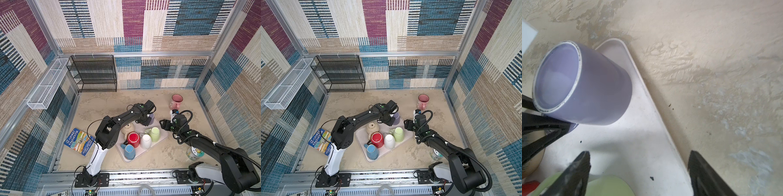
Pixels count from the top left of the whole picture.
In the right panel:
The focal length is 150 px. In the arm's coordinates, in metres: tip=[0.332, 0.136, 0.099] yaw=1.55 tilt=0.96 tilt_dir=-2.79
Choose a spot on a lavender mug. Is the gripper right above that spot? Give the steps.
Lavender mug: pixel (591, 89)
Going straight down, the gripper lands at: (671, 154)
Gap right in the image ≈ -0.055 m
Gap up in the image ≈ 0.057 m
Image right, in the arm's axes = (cos(yaw), sin(yaw)) = (cos(1.55), sin(1.55)) = (0.021, 1.000)
Image up, in the arm's axes = (-sin(yaw), cos(yaw)) = (-1.000, 0.021)
Move = gap right * image right + gap up * image up = -0.055 * (0.021, 1.000) + 0.057 * (-1.000, 0.021) = (-0.058, -0.054) m
Goal = tip + move = (0.332, 0.136) + (-0.058, -0.054) = (0.274, 0.082) m
Distance to move = sqrt((-0.058)^2 + (-0.054)^2) = 0.079 m
Lined up (within 0.02 m)? 0.079 >= 0.02, so no
